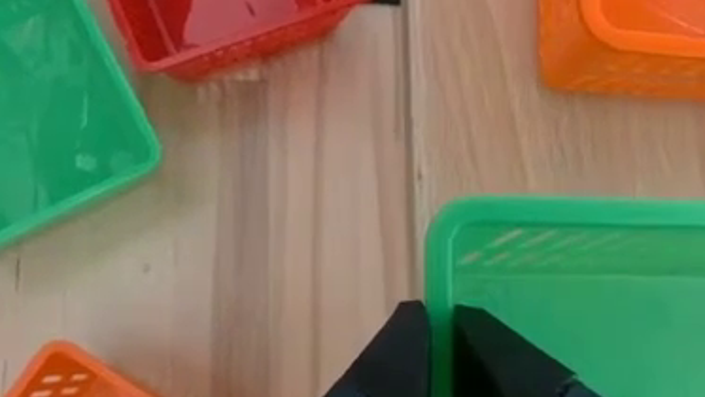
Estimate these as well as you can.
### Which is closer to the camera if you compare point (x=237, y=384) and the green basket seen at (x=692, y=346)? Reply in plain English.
Out of point (x=237, y=384) and the green basket seen at (x=692, y=346), closest to the camera is the green basket seen at (x=692, y=346).

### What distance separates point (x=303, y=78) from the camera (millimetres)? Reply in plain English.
The range from the camera to point (x=303, y=78) is 330 mm.

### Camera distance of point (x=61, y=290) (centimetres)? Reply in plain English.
Point (x=61, y=290) appears at a camera distance of 30 cm.

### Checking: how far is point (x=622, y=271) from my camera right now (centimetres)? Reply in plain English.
Point (x=622, y=271) has a depth from the camera of 17 cm.

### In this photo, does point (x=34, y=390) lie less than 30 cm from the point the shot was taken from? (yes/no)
yes

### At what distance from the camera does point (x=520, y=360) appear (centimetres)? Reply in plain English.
From the viewpoint of this photo, point (x=520, y=360) is 8 cm away.

